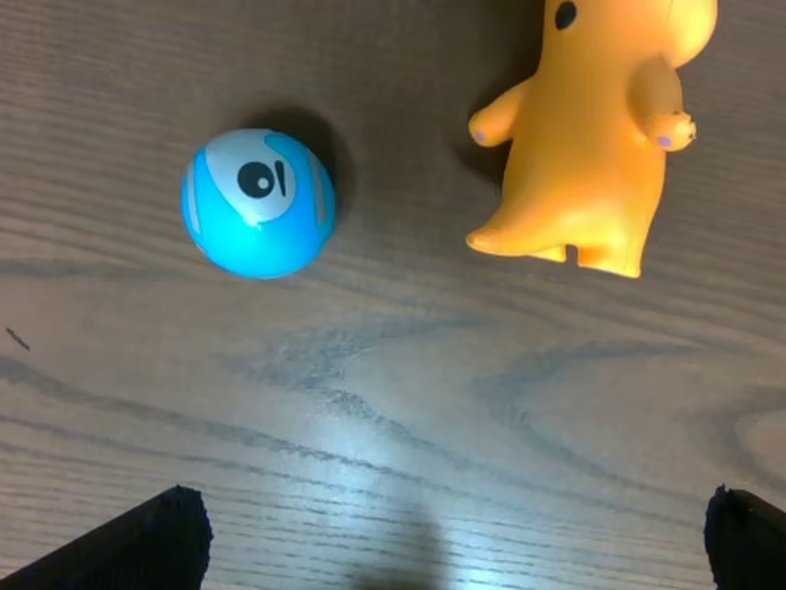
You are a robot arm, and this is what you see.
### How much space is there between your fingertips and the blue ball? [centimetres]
15.1 cm

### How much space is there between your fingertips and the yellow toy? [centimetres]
16.0 cm

